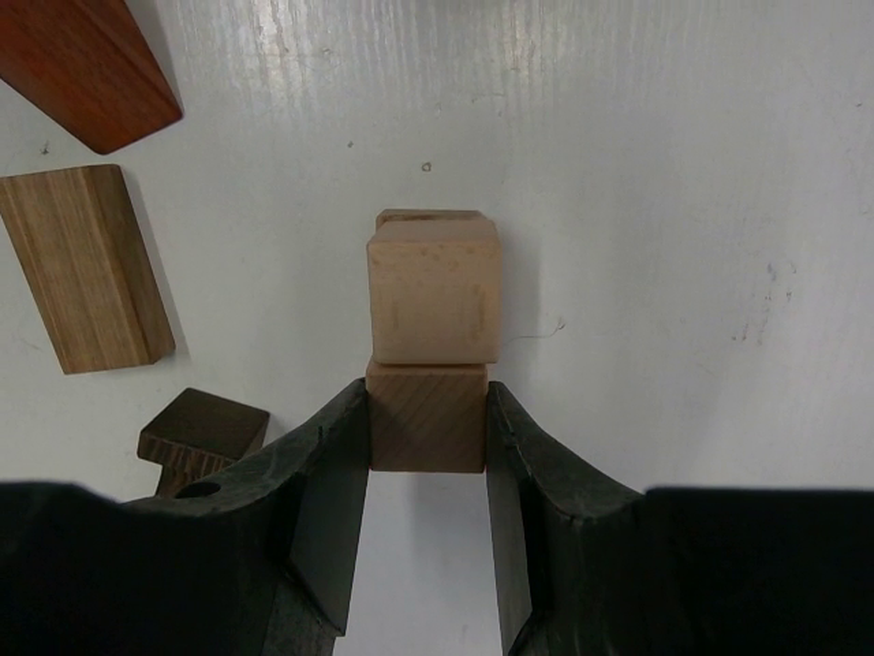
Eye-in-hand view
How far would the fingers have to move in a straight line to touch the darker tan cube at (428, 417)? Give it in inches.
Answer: 0.7 in
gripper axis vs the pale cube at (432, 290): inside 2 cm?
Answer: no
